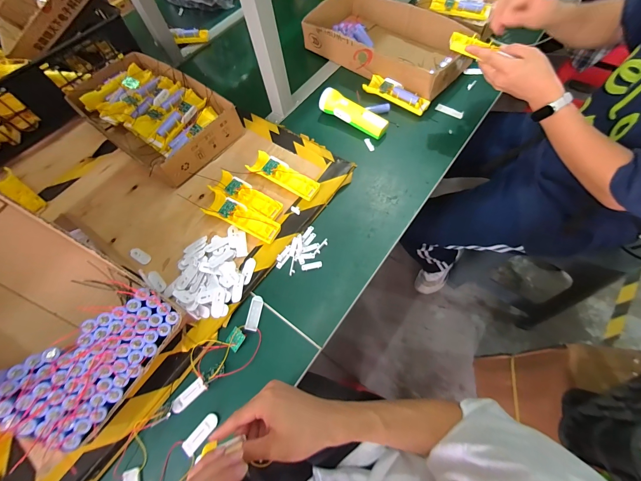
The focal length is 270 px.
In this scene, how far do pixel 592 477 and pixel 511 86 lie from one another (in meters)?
0.567

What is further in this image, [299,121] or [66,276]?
[299,121]

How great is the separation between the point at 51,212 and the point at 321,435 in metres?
0.713

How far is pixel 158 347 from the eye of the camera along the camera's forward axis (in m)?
0.394

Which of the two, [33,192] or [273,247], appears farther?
[33,192]

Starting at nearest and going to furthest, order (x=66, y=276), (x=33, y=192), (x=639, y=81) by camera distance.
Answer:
(x=66, y=276)
(x=639, y=81)
(x=33, y=192)

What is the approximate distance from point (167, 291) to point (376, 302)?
908 mm

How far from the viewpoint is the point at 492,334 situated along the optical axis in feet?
3.624

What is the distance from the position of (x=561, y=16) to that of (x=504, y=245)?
48.3 centimetres

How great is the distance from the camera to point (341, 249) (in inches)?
20.40

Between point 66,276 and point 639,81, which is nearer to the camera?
point 66,276

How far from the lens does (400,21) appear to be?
0.771 meters

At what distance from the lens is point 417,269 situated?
4.037ft

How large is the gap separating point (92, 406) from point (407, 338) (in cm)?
104.2

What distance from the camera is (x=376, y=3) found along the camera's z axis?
76.7 centimetres

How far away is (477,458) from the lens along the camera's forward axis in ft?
0.917

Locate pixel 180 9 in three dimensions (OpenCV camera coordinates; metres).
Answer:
(-0.504, -0.830, 0.991)

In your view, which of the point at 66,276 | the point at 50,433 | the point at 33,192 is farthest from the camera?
the point at 33,192

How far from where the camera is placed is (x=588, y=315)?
110.5 cm

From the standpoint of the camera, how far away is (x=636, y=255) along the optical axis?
691 mm

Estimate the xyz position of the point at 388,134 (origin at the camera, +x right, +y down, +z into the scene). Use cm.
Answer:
(15.6, -24.5, 63.5)

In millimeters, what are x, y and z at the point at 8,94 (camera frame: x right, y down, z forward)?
(-716, -334, 629)

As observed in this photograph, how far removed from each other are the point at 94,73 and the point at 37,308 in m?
0.634
